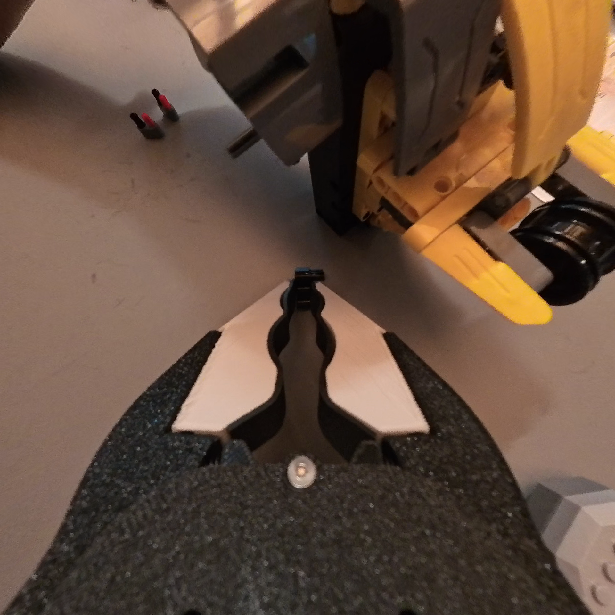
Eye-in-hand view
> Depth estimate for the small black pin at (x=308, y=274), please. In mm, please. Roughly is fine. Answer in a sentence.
From the look of it, the small black pin at (x=308, y=274) is 144mm from the camera.
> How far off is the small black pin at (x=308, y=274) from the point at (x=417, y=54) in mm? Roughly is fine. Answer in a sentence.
The point at (x=417, y=54) and the small black pin at (x=308, y=274) are 103mm apart.
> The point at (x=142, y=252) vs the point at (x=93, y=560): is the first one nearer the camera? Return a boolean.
false
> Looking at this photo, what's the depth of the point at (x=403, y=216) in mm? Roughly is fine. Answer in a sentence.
The point at (x=403, y=216) sits 99mm from the camera.
